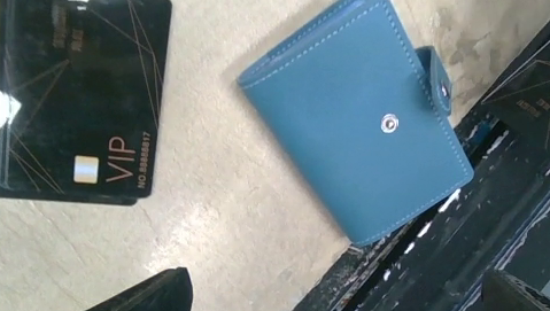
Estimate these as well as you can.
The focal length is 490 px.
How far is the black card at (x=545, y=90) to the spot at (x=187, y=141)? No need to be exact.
roughly 17 cm
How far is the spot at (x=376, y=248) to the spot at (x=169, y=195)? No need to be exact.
roughly 12 cm
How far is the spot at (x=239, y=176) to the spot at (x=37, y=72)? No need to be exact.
roughly 9 cm
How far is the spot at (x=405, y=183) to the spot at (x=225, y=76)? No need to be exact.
roughly 10 cm
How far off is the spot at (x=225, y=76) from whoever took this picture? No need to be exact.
roughly 23 cm
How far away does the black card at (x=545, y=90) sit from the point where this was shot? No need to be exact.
roughly 22 cm
